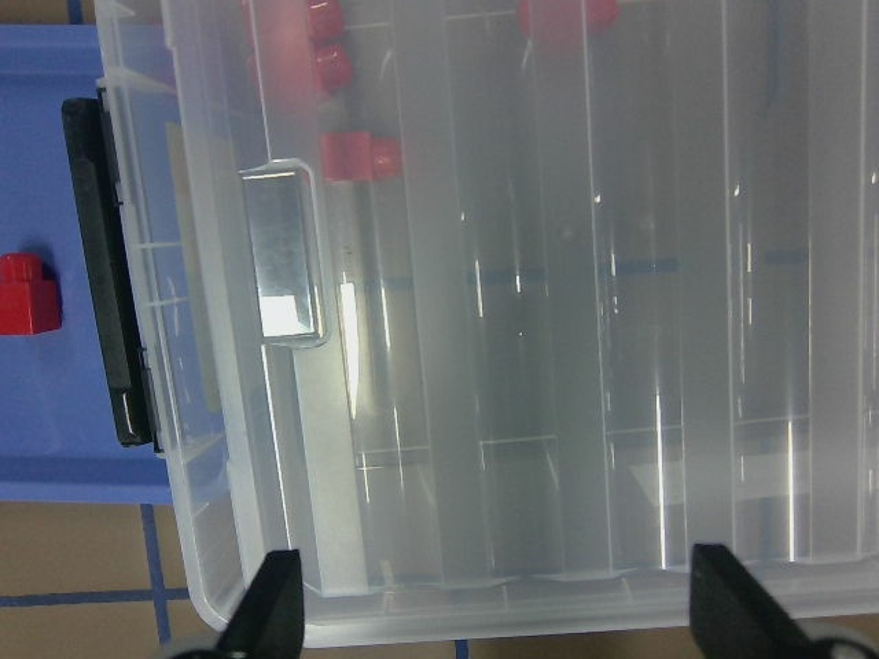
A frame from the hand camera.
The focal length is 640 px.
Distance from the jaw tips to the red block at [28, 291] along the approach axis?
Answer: It's 11.2 in.
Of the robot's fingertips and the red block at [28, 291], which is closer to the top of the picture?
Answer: The red block at [28, 291] is closer to the top edge than the robot's fingertips.
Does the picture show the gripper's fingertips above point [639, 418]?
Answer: No.
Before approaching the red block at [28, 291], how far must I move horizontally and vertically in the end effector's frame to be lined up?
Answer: It's 11.9 in left and 2.1 in up in the gripper's frame.
